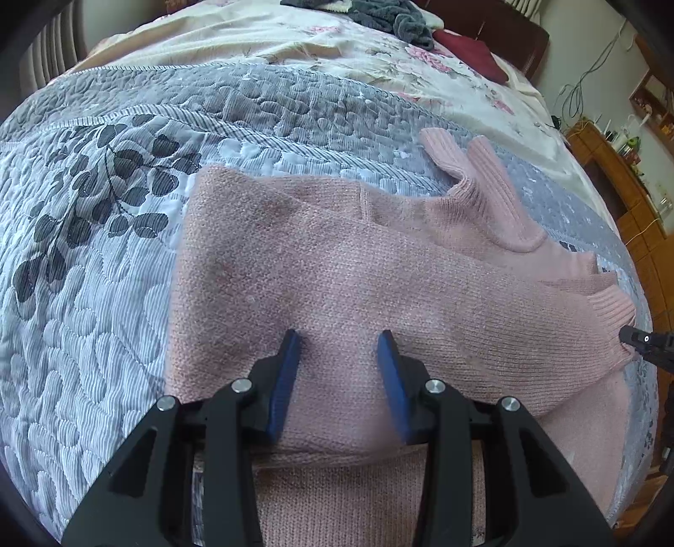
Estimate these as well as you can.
Out of pixel (285,382) and pixel (364,193), which is closer in?
Answer:
Pixel (285,382)
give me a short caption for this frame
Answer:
A pink knit sweater lies partly folded on a quilted bed, with black gripper fingers in front of it.
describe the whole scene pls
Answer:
A pink knit garment is spread and partly folded on a pale blue-grey quilt with a dark leaf pattern, with a two-fingered black gripper in front and part of another black tool at the right edge by the fabric. Behind it are floral bedding, a dark grey bundle of cloth and a dark red item near the headboard. A wooden desk or cabinet with clutter and some hanging cables is on the right.
Find the depth of pixel (365,400). Measure in inches.
Answer:
~4.1 inches
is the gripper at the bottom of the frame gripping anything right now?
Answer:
It doesn't look like it, its two fingers are apart over the pink knit fabric, though they may be touching it.
Measured from the camera, is pixel (217,404) farther than the plain pink knit sweater at (337,269)? True or false?
Answer:
False
